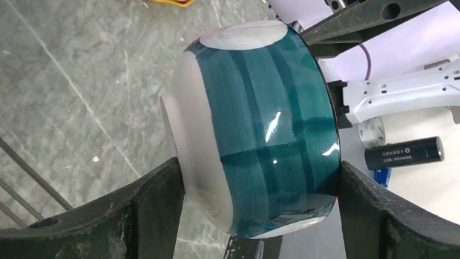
Input: Any idea how wide the blue mug is in metres?
Output: 0.067
Input: What's the camera depth reading for the blue mug in metres?
Output: 0.122
Input: Check the length of the blue mug. Measure in metres.
Output: 0.095
